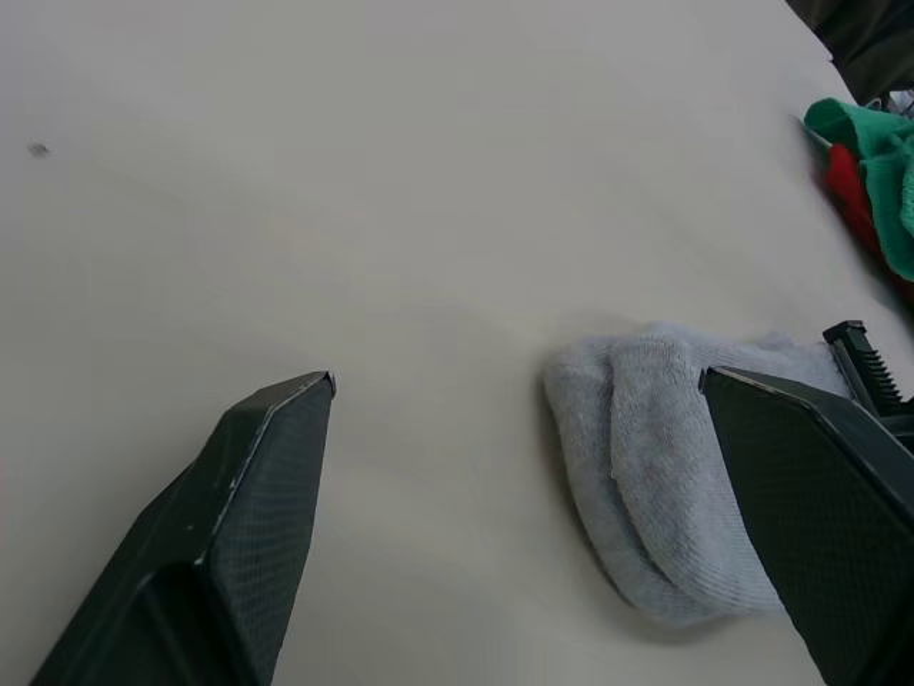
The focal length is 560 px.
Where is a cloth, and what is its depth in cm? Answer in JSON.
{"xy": [649, 482], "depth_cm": 12.6}
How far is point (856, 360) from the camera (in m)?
0.21
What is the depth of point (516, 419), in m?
0.13
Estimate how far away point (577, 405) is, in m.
0.14
